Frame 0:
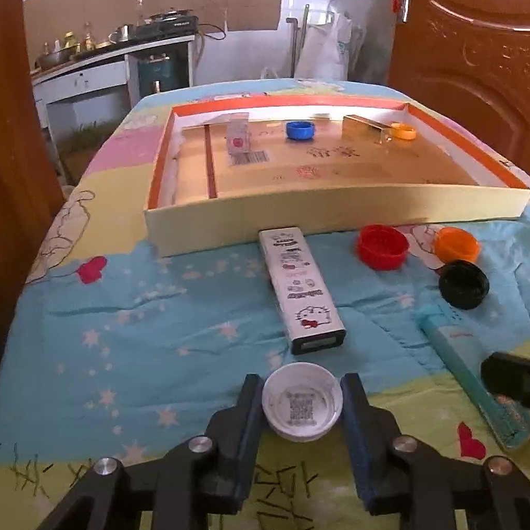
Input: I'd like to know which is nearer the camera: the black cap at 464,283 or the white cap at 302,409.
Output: The nearer one is the white cap.
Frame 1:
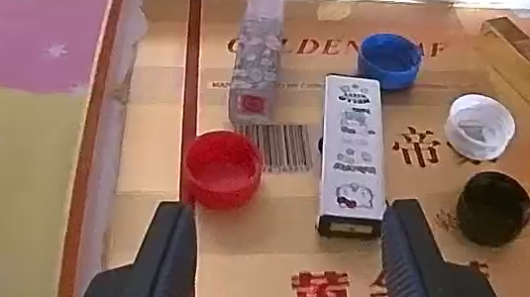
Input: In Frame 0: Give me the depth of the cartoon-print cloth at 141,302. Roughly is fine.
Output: Close to 15 cm.
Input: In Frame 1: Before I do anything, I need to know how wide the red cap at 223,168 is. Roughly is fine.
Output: I'd say 3 cm.
